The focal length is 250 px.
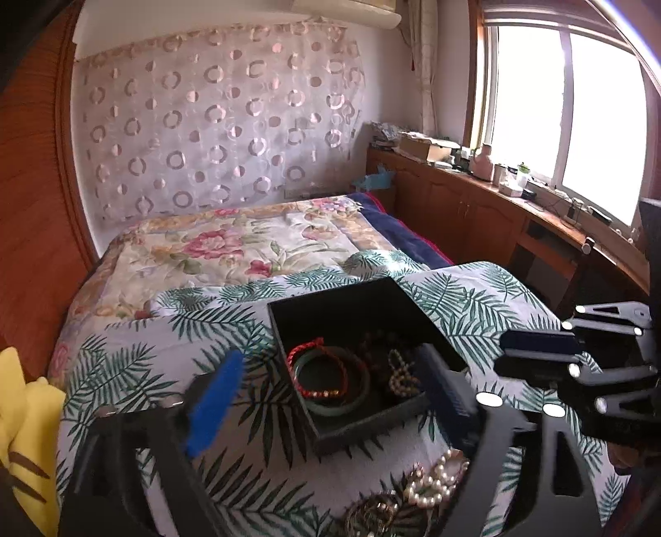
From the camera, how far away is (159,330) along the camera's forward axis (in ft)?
0.816

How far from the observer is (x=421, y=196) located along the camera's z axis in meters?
1.620

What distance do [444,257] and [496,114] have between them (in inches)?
56.61

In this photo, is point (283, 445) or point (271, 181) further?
point (271, 181)

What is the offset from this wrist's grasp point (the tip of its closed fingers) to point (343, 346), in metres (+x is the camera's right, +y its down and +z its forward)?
(0.013, 0.029, 0.113)

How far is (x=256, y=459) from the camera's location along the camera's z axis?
15.5 centimetres

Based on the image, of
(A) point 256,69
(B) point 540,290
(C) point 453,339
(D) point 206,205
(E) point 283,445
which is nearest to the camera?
(E) point 283,445

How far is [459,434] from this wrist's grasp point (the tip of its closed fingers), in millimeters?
80

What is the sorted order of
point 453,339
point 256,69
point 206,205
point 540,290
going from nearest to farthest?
1. point 453,339
2. point 540,290
3. point 256,69
4. point 206,205

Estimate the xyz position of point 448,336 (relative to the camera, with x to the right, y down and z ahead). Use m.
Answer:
(0.136, 0.063, 0.267)

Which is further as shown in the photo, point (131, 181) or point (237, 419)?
point (131, 181)

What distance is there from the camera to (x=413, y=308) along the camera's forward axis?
8.92 inches

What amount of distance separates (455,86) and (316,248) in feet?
5.838

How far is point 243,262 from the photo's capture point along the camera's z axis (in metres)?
0.868

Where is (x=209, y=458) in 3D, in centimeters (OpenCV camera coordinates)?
(-9.6, 14.1, 14.8)

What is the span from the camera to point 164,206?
1.612 metres

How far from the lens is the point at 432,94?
61.20 inches

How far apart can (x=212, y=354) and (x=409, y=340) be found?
198mm

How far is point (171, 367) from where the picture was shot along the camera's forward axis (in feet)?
0.698

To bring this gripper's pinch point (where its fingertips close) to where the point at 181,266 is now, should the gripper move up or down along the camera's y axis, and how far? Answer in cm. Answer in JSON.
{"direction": "up", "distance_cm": 9.0}

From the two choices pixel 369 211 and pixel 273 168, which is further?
pixel 273 168

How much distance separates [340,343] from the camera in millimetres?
247

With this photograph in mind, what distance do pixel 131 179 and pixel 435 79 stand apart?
2.549 metres

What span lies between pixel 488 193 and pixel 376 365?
134.4cm

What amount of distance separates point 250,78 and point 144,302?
5.540 feet

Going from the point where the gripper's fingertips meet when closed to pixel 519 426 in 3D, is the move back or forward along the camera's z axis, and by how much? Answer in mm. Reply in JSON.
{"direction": "back", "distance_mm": 77}

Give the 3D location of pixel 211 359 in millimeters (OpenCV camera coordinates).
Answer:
(-120, 79, 228)
